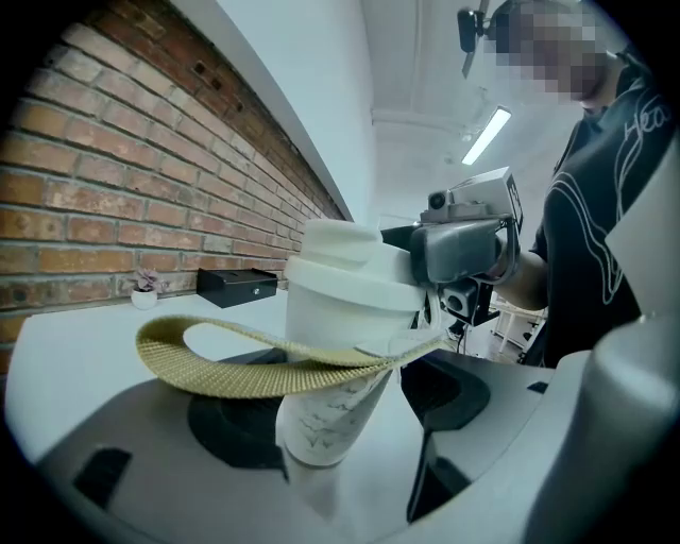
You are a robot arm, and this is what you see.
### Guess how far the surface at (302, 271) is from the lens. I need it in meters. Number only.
0.086

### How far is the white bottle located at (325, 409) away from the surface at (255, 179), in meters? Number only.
0.686

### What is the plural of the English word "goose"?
The plural of "goose" is "geese".

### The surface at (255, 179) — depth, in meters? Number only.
0.513

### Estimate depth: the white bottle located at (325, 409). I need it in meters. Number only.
0.090

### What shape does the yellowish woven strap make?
A long, flattened loop

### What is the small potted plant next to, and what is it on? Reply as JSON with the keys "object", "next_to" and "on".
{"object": "small potted plant", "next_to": "black box", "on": "white table"}

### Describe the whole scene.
A white lidded container with a yellowish woven strap is close to the camera, above a white table. A small potted plant and a black box are near a brick wall on the left. On the right, a person in a dark top with white line designs is holding a device, and a ceiling light is on above.

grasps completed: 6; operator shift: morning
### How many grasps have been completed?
6 grasps

